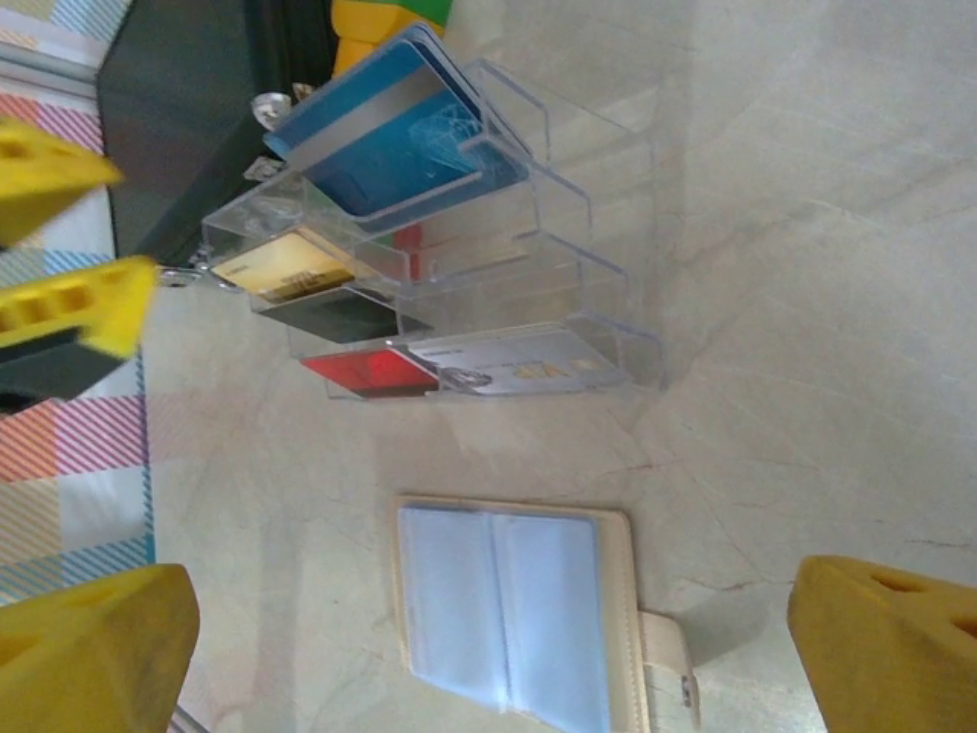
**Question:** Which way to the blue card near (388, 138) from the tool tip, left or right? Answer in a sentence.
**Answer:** To bring the tool in line with the blue card near (388, 138), nudge it left.

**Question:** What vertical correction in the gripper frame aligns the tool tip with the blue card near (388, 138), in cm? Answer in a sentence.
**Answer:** In gripper coordinates, the vertical correction needed to align with the blue card near (388, 138) is 5.4 centimetres up.

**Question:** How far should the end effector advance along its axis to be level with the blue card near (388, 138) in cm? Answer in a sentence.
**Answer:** Ignoring sideways offset, the blue card near (388, 138) is ahead of the fingertips along the approach axis by 14.0 centimetres.

